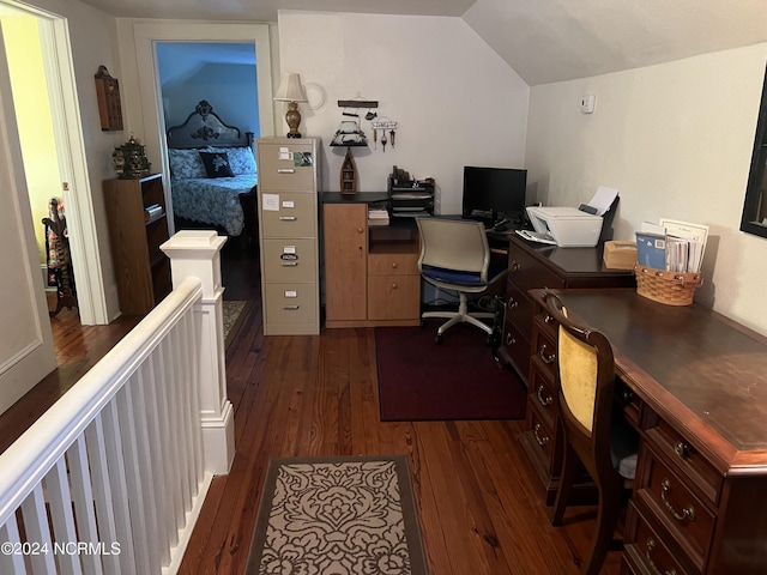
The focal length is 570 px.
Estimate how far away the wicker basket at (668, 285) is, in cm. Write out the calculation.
Endpoints: (635, 276), (702, 284)
True size ≈ 24.4 cm
Size in the image = sqrt((702 - 635)^2 + (284 - 276)^2) = 67 px
Distance = focal length * true size / size in the image = 570 * 24.4 / 67 = 207.6 cm
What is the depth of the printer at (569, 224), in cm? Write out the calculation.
Endpoints: (528, 217), (603, 218)
True size ≈ 36.4 cm
Size in the image = sqrt((603 - 528)^2 + (218 - 217)^2) = 75 px
Distance = focal length * true size / size in the image = 570 * 36.4 / 75 = 276.6 cm
